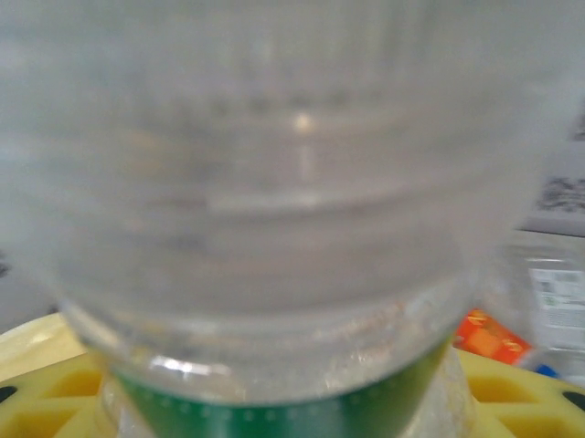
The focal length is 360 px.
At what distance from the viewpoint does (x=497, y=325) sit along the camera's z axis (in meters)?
0.447

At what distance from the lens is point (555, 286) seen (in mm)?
465

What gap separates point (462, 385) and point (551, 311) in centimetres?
49.0

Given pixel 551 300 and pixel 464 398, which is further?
pixel 551 300

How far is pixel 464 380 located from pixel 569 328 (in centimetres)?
48.4

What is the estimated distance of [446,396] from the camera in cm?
6.7

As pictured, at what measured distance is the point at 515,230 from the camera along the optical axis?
1.951ft

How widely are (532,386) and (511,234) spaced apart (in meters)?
0.616

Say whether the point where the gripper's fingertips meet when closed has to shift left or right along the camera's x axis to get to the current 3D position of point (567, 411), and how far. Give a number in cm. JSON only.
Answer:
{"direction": "right", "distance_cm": 4.5}

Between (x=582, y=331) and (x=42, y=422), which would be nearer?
(x=42, y=422)

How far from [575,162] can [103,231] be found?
58.6 centimetres

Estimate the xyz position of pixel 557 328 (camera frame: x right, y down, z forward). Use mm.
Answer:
(329, 129, 432)

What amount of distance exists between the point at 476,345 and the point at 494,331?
0.028 meters

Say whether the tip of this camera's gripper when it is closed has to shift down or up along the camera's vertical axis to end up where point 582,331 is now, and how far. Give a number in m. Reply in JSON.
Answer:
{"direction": "down", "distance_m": 0.097}

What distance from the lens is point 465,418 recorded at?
0.060m

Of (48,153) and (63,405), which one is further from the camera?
(48,153)

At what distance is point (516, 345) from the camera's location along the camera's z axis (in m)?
0.419

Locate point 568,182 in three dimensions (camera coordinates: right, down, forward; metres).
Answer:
(0.407, -0.058, 0.514)

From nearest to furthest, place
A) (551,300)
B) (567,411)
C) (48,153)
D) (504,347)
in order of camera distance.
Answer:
(567,411) → (48,153) → (504,347) → (551,300)

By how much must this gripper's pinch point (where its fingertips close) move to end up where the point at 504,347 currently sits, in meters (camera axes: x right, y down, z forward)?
(0.257, 0.114, 0.328)

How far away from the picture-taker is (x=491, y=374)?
0.070m

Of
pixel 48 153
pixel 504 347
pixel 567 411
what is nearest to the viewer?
pixel 567 411

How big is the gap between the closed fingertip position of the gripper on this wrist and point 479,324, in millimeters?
438

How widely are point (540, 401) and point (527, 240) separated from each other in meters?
0.619

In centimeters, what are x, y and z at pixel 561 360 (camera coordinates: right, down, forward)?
(32.3, 16.3, 41.8)

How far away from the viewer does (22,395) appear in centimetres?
6.1

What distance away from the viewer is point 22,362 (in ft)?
1.032
